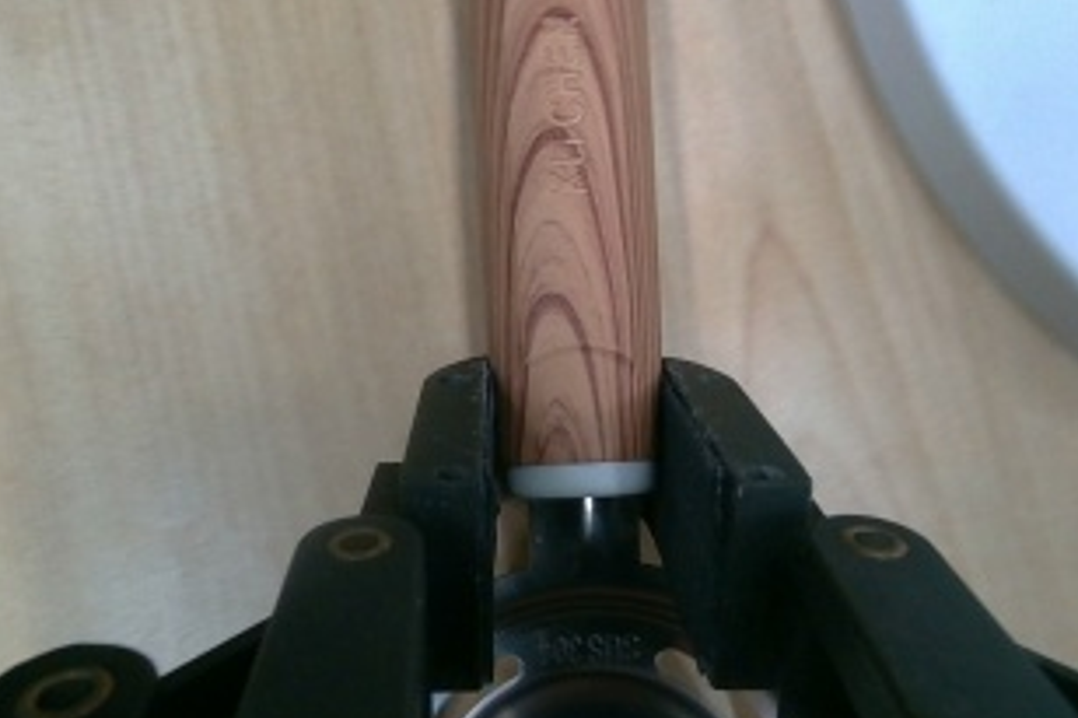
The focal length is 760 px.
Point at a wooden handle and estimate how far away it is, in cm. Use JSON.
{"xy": [565, 71], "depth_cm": 8.4}
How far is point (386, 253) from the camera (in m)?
0.110
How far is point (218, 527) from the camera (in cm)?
10.9
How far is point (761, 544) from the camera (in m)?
0.073
